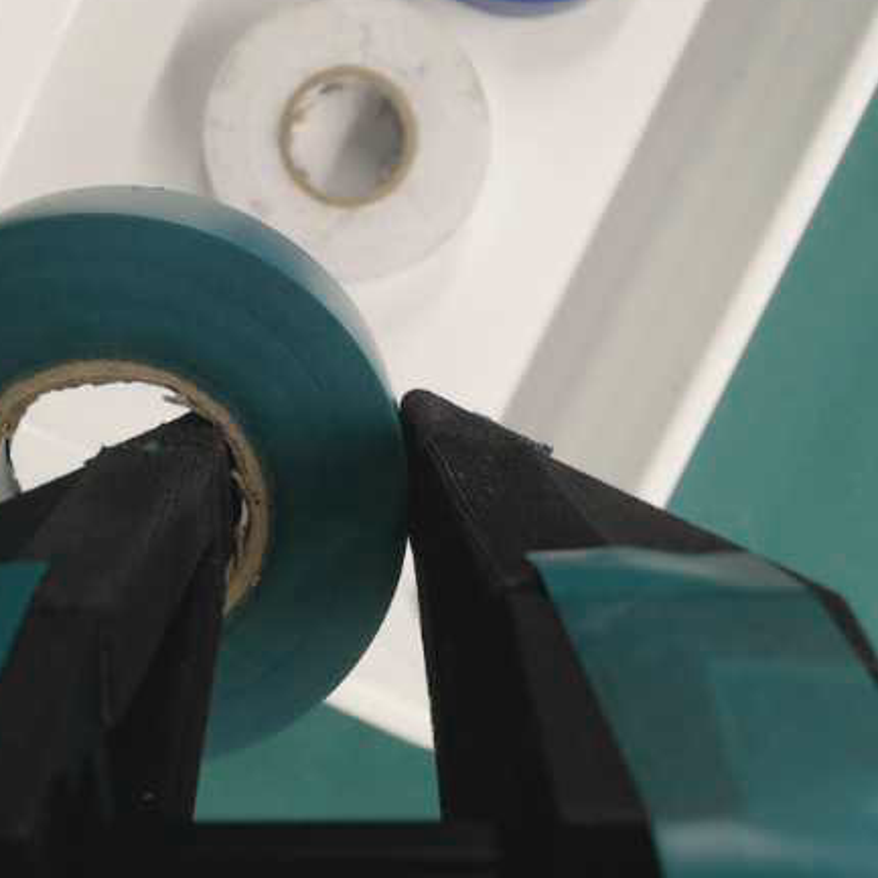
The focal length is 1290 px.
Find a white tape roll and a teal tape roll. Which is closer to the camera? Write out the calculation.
White tape roll: at (347, 116), depth ~ 36.2 cm
Teal tape roll: at (167, 280), depth ~ 14.1 cm
Comparison: 14.1 < 36.2
Answer: teal tape roll
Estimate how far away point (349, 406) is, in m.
0.148
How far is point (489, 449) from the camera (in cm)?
13.9
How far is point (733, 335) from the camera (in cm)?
33.7
